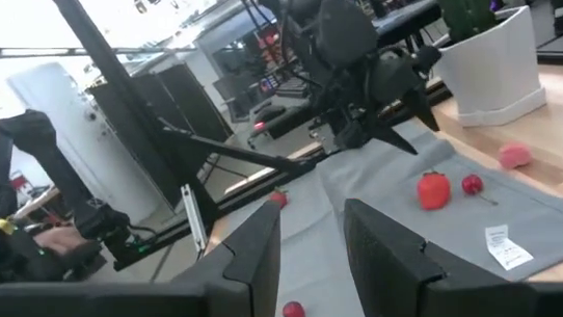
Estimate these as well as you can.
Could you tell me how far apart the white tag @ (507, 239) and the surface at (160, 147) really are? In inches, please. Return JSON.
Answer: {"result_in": 24.8}
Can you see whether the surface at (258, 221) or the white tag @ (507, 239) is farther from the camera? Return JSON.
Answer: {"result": "white tag @ (507, 239)"}
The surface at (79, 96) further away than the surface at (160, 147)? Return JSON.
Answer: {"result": true}
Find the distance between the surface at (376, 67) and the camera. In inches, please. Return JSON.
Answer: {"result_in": 17.4}
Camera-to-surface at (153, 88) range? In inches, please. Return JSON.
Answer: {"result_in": 161.8}
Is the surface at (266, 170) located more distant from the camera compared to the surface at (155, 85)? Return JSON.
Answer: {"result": false}
